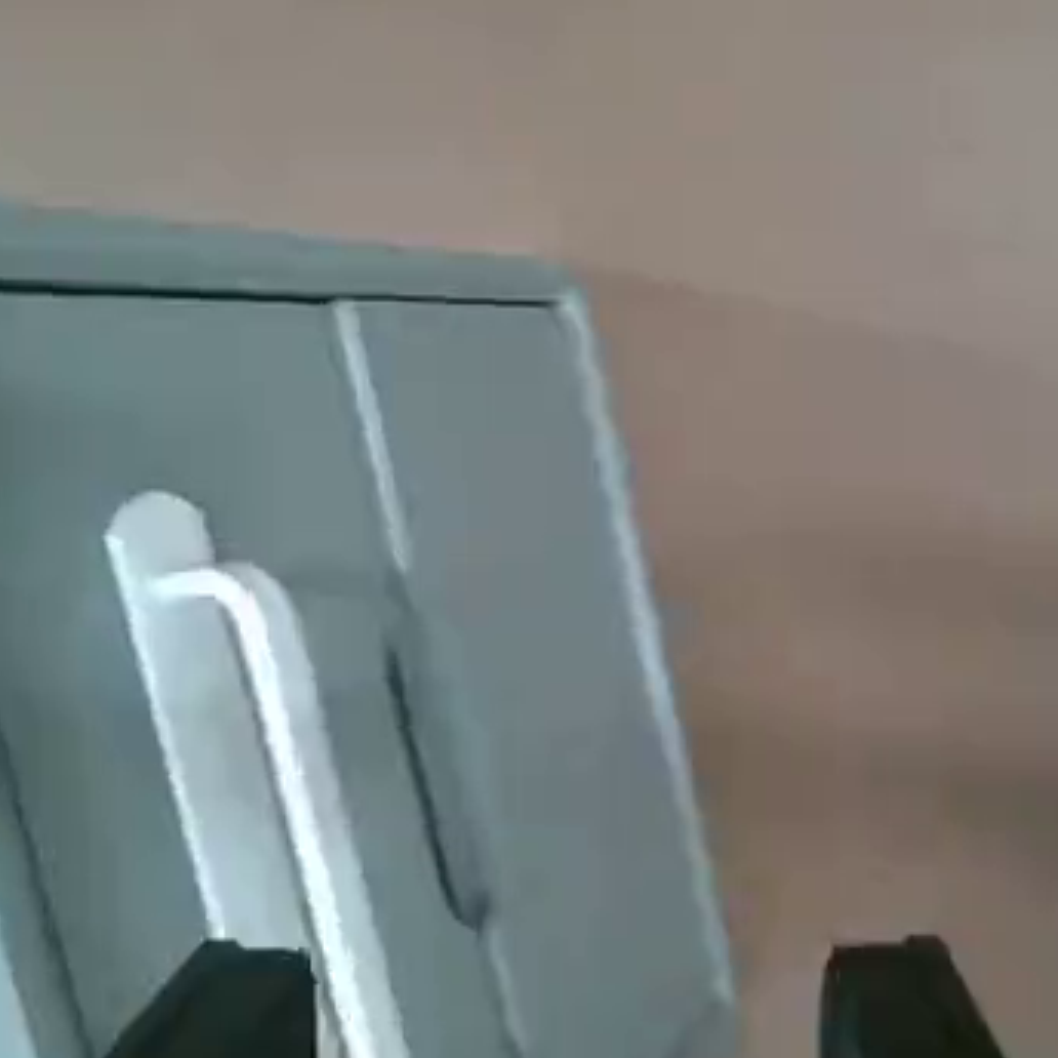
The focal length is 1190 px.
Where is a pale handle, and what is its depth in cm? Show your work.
Position in the image: (262, 810)
Opposite edges: (200, 886), (352, 845)
Size in the image = √((352 − 200)² + (886 − 845)²) = 157 px
True size ≈ 3.9 cm
Depth = focal length × true size / size in the image = 1190 × 3.9 / 157 = 29.6 cm
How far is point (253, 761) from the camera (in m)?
0.31
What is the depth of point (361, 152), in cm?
55.6
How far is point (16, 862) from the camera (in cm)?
25.7
